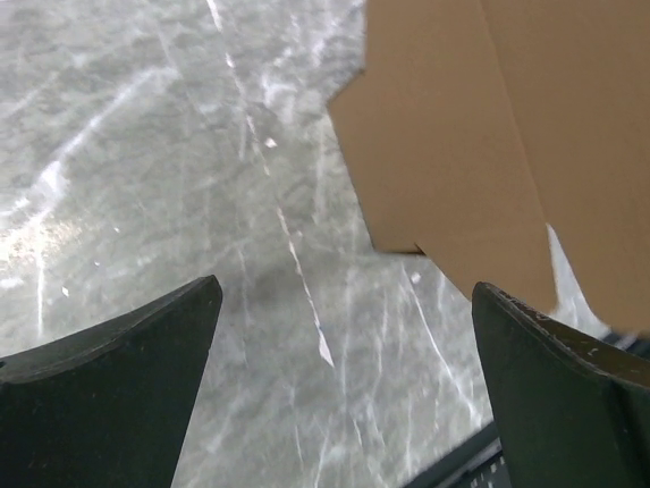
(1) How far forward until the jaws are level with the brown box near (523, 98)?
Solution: 6.7 cm
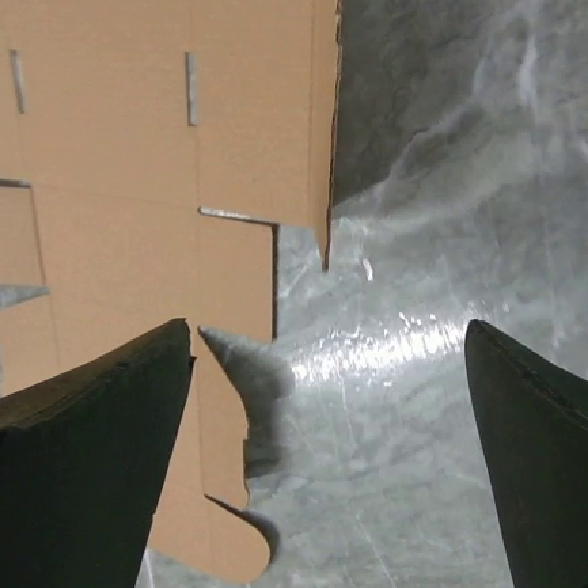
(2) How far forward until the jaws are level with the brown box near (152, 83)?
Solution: 12.8 cm
